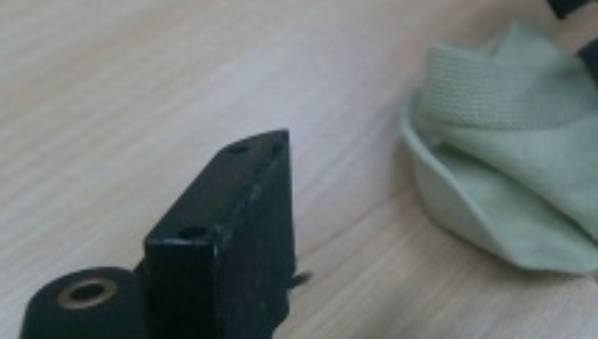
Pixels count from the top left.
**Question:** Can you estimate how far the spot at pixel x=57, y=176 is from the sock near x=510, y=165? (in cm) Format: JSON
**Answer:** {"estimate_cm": 11.0}

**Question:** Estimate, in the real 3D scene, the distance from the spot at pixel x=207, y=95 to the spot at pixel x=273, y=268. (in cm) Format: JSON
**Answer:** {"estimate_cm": 9.0}

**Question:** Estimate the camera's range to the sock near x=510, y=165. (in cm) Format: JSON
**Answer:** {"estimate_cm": 14.5}

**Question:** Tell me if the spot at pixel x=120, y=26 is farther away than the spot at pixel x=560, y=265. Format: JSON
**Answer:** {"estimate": true}

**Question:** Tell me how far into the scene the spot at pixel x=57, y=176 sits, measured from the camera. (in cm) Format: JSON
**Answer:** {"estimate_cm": 15.5}

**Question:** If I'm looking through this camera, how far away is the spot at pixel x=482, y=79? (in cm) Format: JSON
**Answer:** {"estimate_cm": 14.1}

